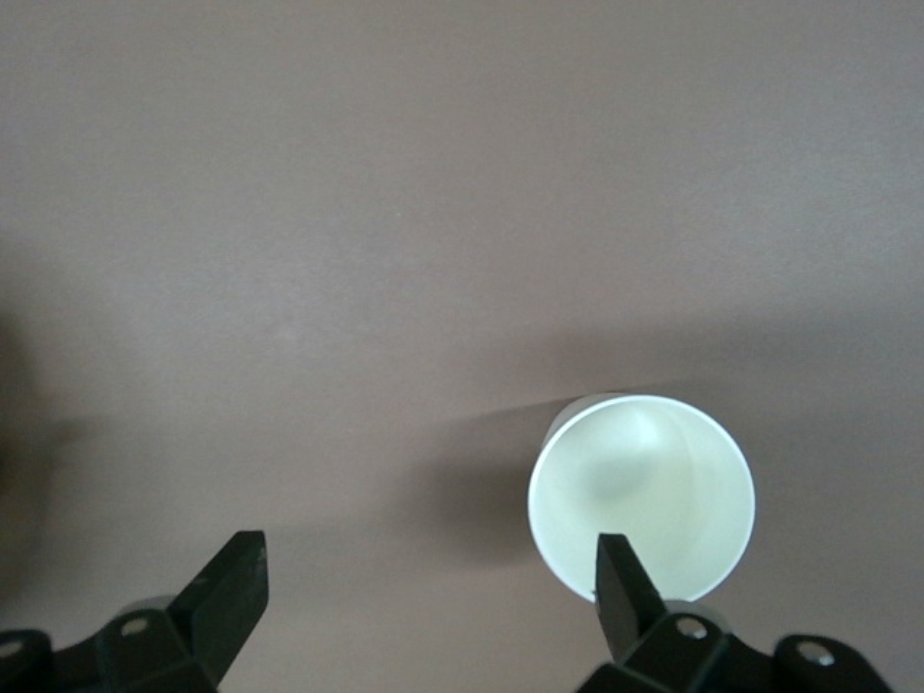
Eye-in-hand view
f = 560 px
The left/right displacement of the cup near (643, 498) relative to the tool tip is four inches to the right.
Along the tool axis, the cup near (643, 498) sits beyond the tool tip by four inches.
